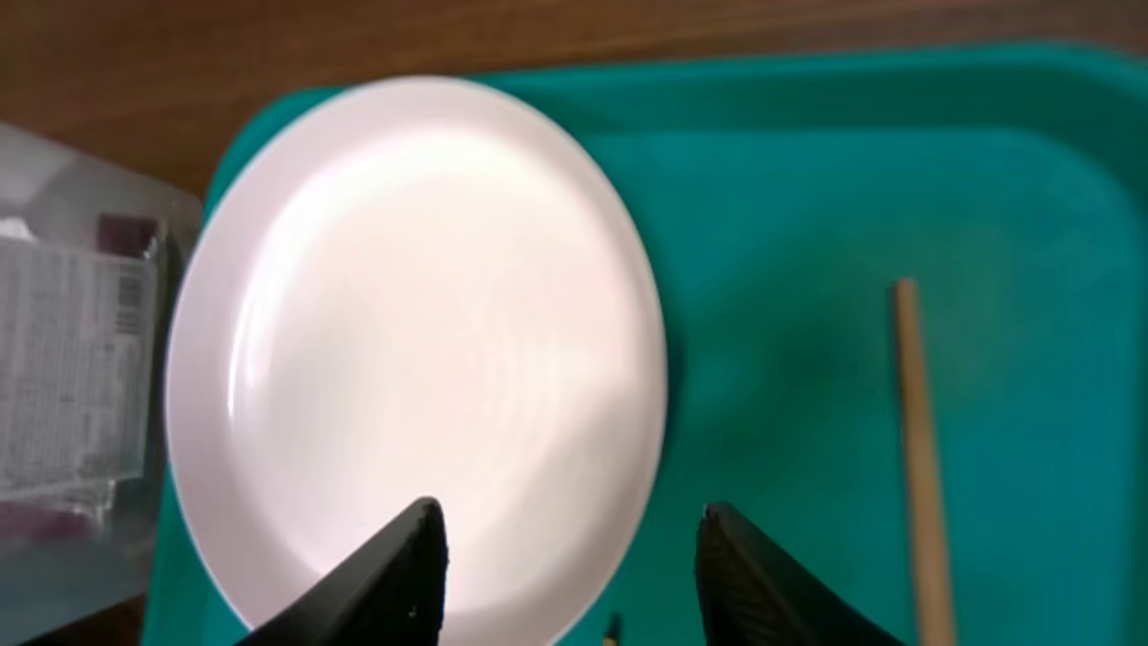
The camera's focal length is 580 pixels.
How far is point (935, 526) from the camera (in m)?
0.136
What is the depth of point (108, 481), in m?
0.207
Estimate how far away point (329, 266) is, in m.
0.213
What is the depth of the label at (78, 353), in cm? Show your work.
Physical size ≈ 8.0 cm
Endpoints: (78, 250), (78, 483)
Apparent size = 483 - 250 = 233 px
Depth = focal length * physical size / apparent size = 580 * 8.0 / 233 = 19.9 cm
